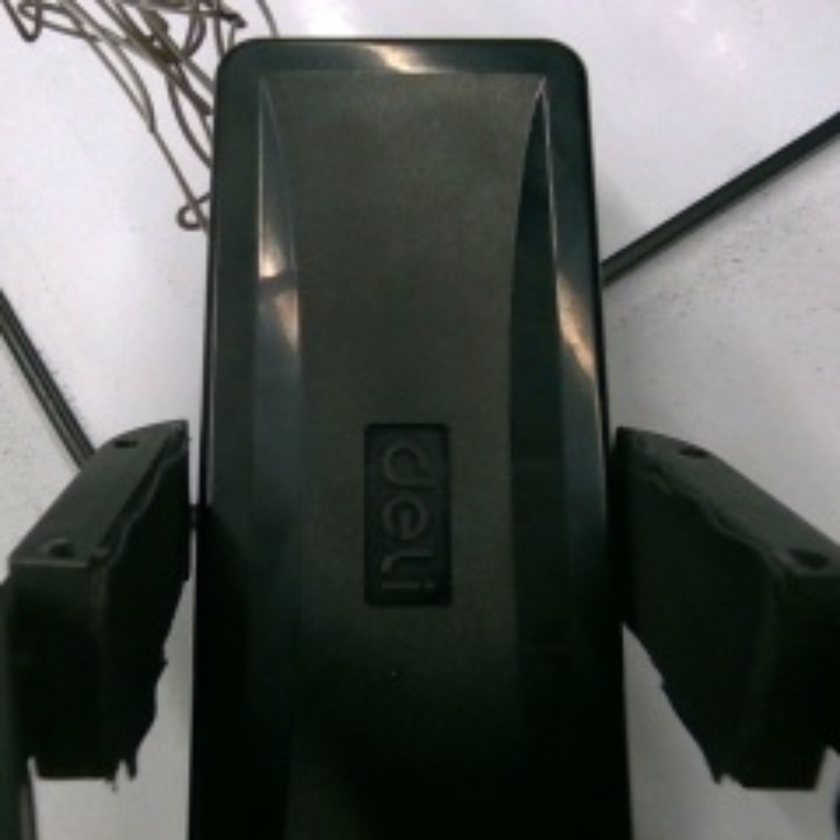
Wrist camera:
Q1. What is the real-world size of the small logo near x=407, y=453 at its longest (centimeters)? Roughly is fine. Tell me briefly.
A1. End to end, the small logo near x=407, y=453 spans about 2 centimeters.

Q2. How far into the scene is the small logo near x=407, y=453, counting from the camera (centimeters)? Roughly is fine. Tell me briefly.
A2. The z-distance from the camera to the small logo near x=407, y=453 is 8 centimeters.

